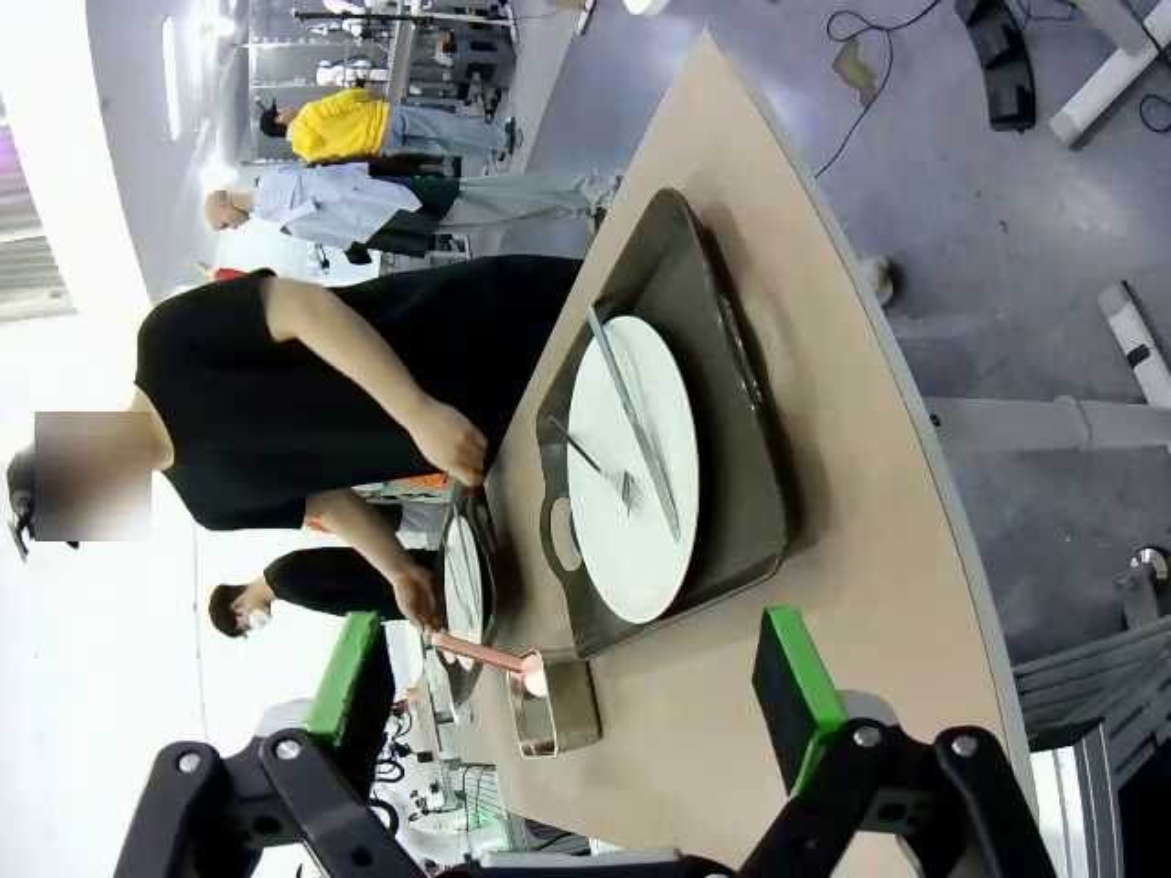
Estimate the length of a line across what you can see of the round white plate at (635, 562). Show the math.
Actual size ≈ 25.2 cm
Edges: (633, 319), (633, 622)
Size in the image = 622 - 319 = 303 px
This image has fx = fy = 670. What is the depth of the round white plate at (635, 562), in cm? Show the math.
Distance from the camera = focal length × actual size / size in the image = 670 × 25.2 / 303 = 55.7 cm
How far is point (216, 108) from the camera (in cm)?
421.6
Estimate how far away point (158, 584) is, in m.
3.692
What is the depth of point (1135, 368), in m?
0.793
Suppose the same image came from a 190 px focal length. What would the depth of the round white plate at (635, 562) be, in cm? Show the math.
Distance from the camera = focal length × actual size / size in the image = 190 × 25.2 / 303 = 15.8 cm
